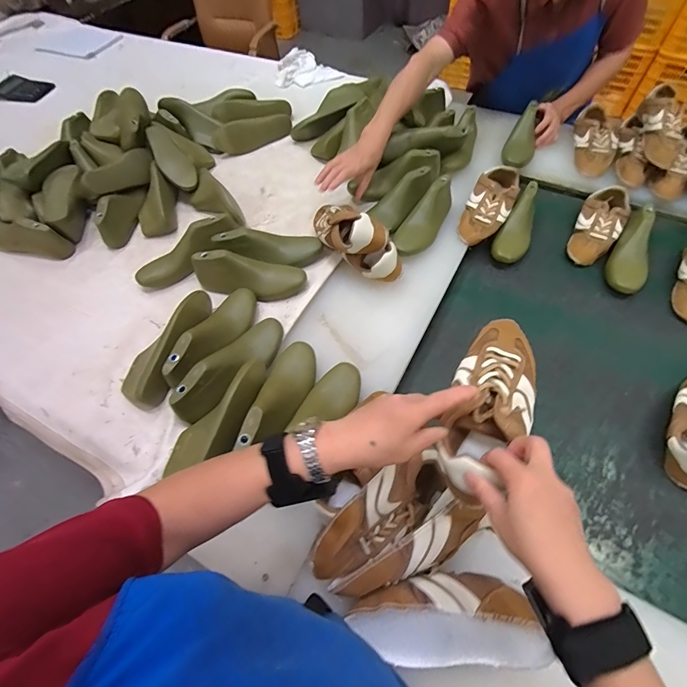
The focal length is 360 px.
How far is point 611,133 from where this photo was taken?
0.92 m

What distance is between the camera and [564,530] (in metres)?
0.29

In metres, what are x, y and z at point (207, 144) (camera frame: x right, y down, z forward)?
(-0.381, -0.555, 1.018)

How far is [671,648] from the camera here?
44.1 cm

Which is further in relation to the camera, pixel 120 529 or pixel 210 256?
pixel 210 256

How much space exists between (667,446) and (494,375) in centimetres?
40.6

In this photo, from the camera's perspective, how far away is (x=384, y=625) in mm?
433

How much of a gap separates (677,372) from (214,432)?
82.3 cm

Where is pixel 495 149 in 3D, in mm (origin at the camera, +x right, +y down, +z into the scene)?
(423, -539, 1014)

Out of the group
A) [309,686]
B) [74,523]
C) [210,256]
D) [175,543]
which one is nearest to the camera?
[309,686]

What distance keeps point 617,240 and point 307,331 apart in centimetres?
72.1

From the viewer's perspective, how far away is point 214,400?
0.60 metres

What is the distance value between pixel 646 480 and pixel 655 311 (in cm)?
36.6

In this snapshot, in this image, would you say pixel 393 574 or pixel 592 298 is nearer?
pixel 393 574

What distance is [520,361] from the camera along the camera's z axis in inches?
16.69

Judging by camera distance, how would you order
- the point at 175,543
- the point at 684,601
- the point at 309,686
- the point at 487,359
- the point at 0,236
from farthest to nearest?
the point at 0,236
the point at 684,601
the point at 487,359
the point at 175,543
the point at 309,686

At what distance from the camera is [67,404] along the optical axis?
25.13 inches

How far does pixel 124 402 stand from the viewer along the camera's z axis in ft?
2.08

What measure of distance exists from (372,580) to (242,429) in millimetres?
256

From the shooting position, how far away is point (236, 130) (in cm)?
97.9

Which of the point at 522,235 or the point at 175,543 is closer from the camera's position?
the point at 175,543

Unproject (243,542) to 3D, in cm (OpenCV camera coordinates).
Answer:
(-14.5, 28.8, 52.8)

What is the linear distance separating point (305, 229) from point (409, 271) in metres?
0.28
